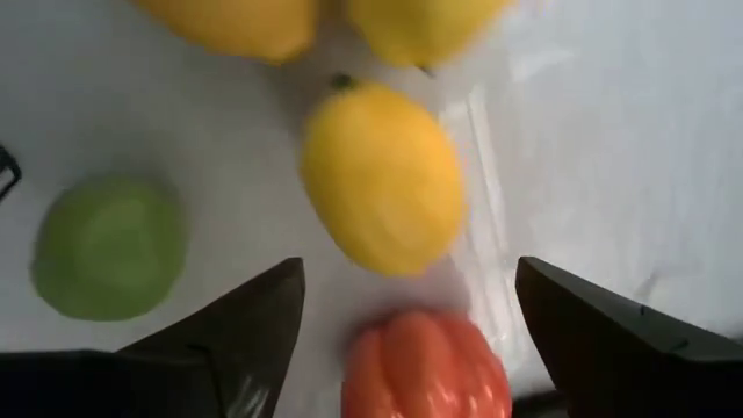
tool tip to the green lime, in tool frame
I need it in cm. Just the number. Count right and up and forward as positive.

-9.0, +0.7, +0.3

In end-effector terms, how much left/right and up/down until the tool tip points at the yellow lemon? I need it in cm. Just the number. Count right and up as positive.

-0.8, +3.1

Compute the lateral displacement of the orange-red tomato from the center of the fingertips. I need it in cm. Just the number. Use signs: + is right.

+0.7

